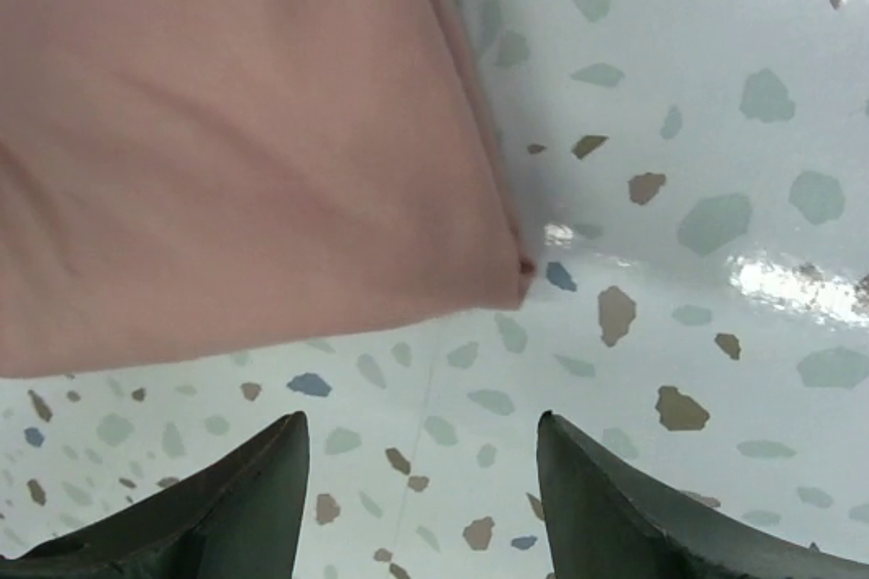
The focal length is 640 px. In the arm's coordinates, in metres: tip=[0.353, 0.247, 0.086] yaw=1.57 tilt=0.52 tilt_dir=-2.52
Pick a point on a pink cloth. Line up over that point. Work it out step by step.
Pink cloth: at (212, 149)
Going straight down, the gripper lands at: (494, 307)
Gap right in the image ≈ -0.095 m
Gap up in the image ≈ 0.048 m
Image right, in the arm's axes = (cos(yaw), sin(yaw)) = (cos(1.57), sin(1.57)) = (0.001, 1.000)
Image up, in the arm's axes = (-sin(yaw), cos(yaw)) = (-1.000, 0.001)
Move = gap right × image right + gap up × image up = -0.095 × (0.001, 1.000) + 0.048 × (-1.000, 0.001) = (-0.048, -0.095) m
Goal = tip + move = (0.353, 0.247) + (-0.048, -0.095) = (0.305, 0.152) m
Length of the move = √((-0.048)² + (-0.095)²) = 0.106 m
Lined up before moving (within 0.02 m)? 0.106 ≥ 0.02, so no
